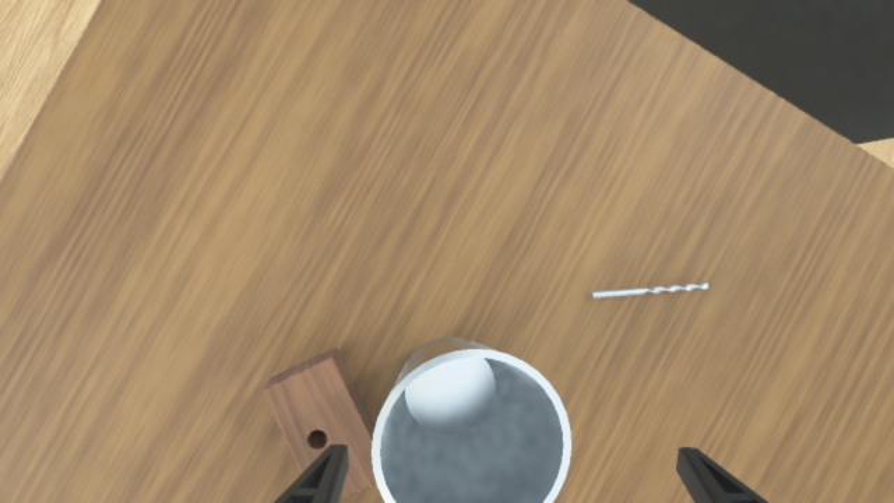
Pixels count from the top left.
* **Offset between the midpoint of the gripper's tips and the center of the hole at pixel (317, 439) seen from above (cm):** 7.8
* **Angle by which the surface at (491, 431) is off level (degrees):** 82
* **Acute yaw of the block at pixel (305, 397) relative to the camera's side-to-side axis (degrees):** 65
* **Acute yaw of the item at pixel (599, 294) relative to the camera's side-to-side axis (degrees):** 4
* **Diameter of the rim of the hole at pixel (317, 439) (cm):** 0.9
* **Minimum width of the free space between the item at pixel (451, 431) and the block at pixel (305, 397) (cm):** 1.3
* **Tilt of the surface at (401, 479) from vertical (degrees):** 8
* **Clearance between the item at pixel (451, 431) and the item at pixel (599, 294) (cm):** 6.0
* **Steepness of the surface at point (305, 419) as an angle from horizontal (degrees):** 0
